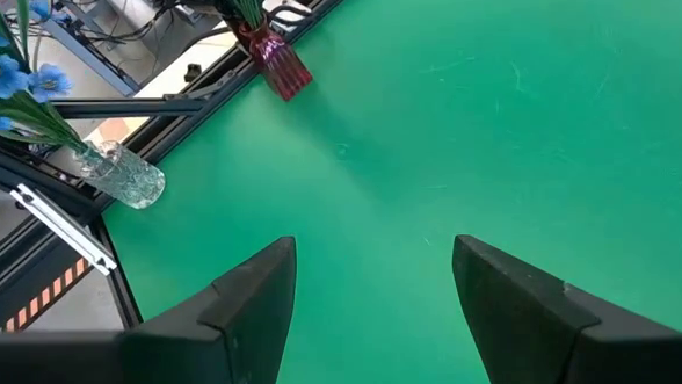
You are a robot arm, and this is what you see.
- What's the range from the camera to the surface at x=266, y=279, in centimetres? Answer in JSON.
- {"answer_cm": 7.8}
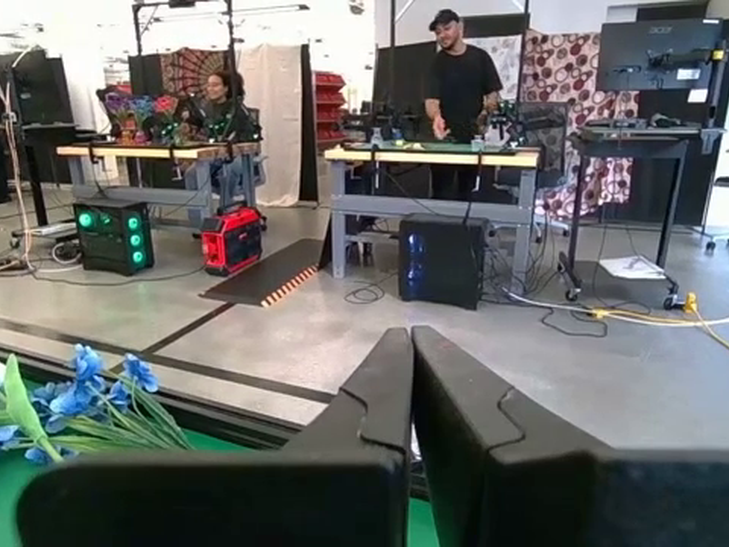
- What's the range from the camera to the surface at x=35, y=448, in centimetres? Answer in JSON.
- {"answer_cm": 34.9}
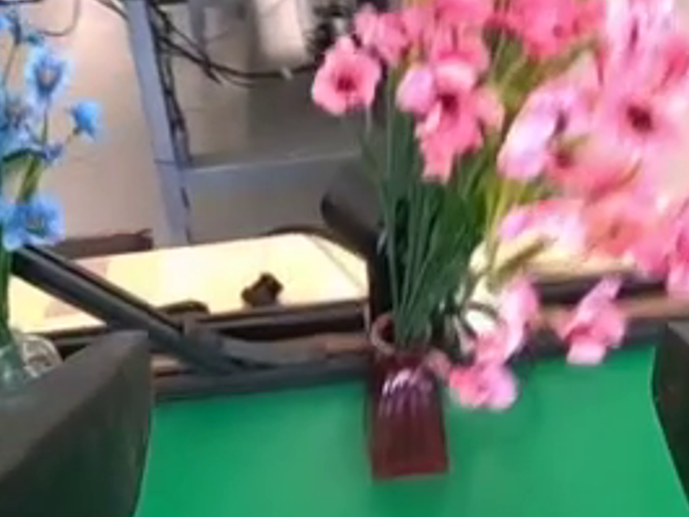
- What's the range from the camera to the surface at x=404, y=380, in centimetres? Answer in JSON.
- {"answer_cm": 53.7}
